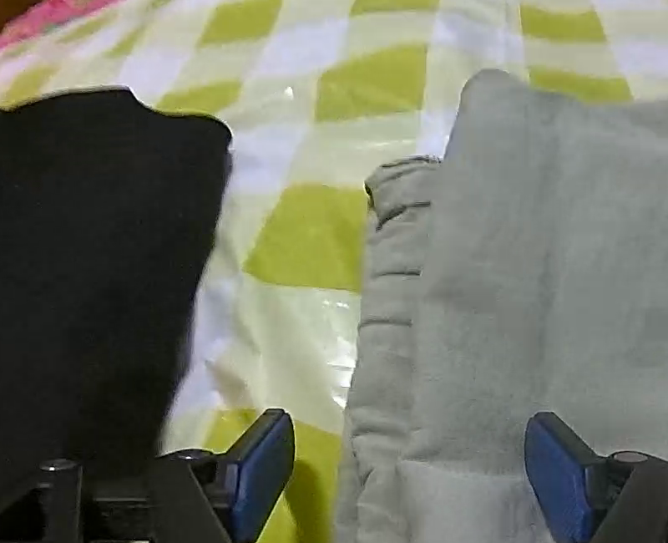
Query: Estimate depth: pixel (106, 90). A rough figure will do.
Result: approximately 0.29 m
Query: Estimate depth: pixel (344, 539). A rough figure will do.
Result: approximately 0.15 m
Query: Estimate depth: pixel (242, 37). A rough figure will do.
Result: approximately 0.40 m
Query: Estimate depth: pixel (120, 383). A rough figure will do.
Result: approximately 0.19 m
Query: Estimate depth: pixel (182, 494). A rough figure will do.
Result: approximately 0.09 m
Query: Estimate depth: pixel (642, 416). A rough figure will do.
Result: approximately 0.14 m
